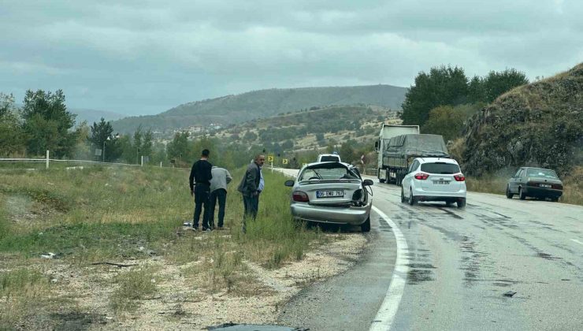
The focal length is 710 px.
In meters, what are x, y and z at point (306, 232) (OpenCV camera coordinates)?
(0.35, 1.50, 16.09)

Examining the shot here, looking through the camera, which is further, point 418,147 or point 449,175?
point 418,147

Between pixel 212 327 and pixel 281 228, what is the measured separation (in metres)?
8.49

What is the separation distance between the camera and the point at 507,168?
51.5 meters

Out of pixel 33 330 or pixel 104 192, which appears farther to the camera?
pixel 104 192

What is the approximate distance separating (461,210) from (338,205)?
10326mm

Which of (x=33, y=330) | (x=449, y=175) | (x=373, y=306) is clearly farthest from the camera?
(x=449, y=175)

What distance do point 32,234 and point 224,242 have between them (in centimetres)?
447

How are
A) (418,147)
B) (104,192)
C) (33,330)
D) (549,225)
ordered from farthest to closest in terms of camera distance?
(418,147), (104,192), (549,225), (33,330)

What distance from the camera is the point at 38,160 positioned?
4988 centimetres

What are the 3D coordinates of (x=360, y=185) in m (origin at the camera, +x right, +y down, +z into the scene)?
(1.60, 0.47, 16.55)

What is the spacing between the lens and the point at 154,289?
9.11 m

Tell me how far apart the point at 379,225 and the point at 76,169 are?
32.4 meters

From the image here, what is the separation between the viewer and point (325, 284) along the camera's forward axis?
973 cm

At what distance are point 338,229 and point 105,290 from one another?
30.2ft

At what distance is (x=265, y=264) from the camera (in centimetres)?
1146

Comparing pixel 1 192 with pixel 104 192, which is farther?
pixel 104 192

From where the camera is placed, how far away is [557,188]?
1339 inches

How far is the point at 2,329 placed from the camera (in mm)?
6766

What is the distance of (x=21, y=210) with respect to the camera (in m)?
25.1

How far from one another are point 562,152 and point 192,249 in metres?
39.7

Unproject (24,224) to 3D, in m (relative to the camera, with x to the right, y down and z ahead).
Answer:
(-8.02, 1.76, 21.34)

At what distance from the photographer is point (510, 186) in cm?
3622
